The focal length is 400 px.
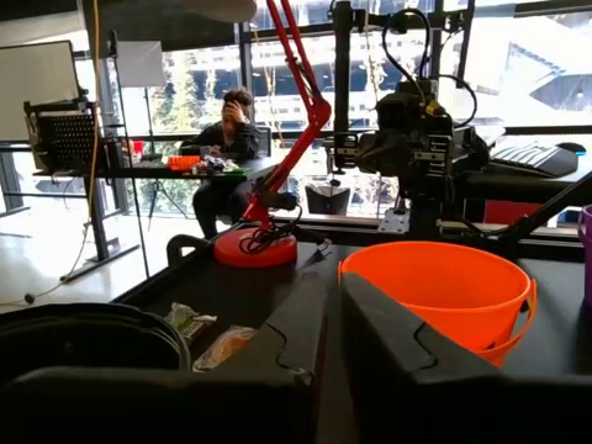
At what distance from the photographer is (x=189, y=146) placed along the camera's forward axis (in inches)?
98.59

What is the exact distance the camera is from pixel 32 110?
2320mm

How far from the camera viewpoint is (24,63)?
11.249ft

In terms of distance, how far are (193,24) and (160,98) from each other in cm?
71.2

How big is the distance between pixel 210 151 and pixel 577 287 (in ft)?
7.240

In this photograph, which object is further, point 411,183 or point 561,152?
point 561,152

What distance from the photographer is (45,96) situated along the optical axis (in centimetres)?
348.8

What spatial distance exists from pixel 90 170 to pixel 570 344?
2.461 meters

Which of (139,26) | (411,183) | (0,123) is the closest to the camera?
(411,183)

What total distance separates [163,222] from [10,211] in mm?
1840

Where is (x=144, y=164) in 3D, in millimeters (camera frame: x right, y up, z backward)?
(-901, 341, -2351)

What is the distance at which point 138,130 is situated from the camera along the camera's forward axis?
371.8 cm

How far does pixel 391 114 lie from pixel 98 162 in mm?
2173

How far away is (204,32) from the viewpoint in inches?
131.79

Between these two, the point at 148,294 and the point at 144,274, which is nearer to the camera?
the point at 148,294

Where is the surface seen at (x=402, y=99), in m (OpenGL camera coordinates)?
(0.153, 0.177, -0.581)

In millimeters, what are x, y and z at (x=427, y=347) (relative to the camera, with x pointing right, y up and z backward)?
(21, -20, -65)

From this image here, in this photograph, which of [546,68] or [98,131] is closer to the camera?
[98,131]

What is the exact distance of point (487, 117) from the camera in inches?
122.88

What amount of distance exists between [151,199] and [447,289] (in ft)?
12.336

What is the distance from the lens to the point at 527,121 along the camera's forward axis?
3.047m

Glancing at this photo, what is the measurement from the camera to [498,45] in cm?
296.0

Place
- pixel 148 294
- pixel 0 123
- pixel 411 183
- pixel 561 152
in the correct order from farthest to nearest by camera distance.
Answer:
pixel 0 123, pixel 561 152, pixel 411 183, pixel 148 294
